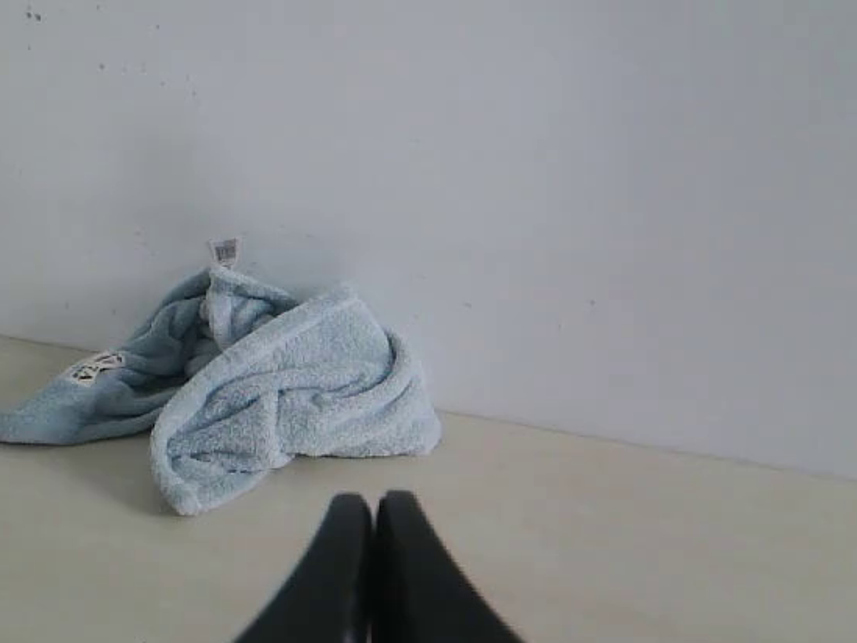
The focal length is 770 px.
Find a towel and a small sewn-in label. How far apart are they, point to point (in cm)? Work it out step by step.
Towel: at (250, 378), depth: about 57.5 cm
Small sewn-in label: at (83, 373), depth: about 61.8 cm
Offset across the image: about 14.0 cm
Depth offset = 61.8 - 57.5 = 4.3 cm
Straight-line distance = sqrt(offset across the image^2 + depth offset^2) = sqrt(14.0^2 + 4.3^2) = 14.6 cm
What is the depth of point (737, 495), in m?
0.60
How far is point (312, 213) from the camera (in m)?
0.67
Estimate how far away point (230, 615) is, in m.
0.43
